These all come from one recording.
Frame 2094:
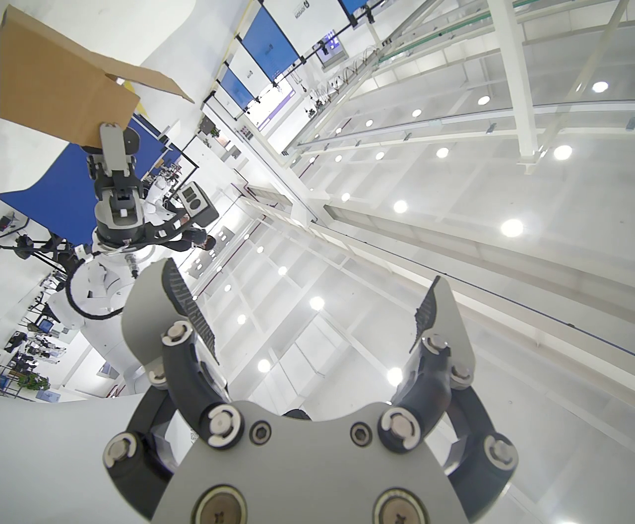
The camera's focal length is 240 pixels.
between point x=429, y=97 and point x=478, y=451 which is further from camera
point x=429, y=97
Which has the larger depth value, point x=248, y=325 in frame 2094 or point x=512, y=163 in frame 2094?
point x=248, y=325 in frame 2094
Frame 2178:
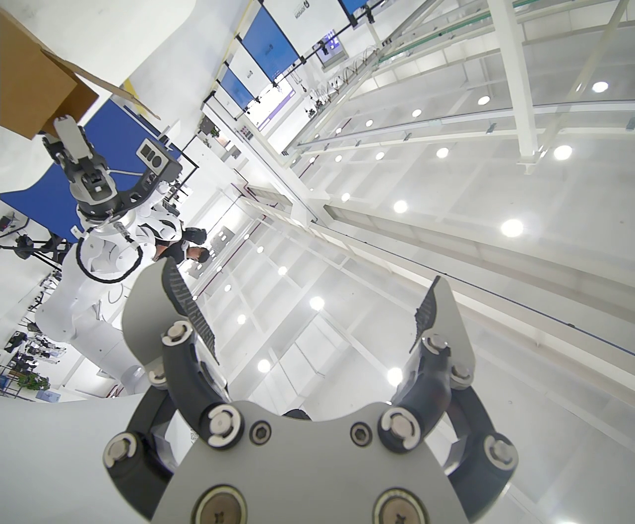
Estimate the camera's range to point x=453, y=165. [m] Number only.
4.42
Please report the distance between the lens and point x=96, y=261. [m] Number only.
0.39
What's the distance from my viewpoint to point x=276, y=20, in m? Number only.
3.40
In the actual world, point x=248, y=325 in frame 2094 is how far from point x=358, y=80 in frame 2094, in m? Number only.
7.54
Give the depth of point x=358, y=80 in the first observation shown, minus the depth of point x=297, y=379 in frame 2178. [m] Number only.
1.35
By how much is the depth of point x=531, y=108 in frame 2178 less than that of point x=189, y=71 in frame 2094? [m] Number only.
1.30
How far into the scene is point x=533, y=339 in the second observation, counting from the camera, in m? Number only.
2.83
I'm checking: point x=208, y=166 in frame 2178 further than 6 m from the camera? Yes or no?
Yes.
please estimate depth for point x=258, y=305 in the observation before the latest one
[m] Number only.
6.87
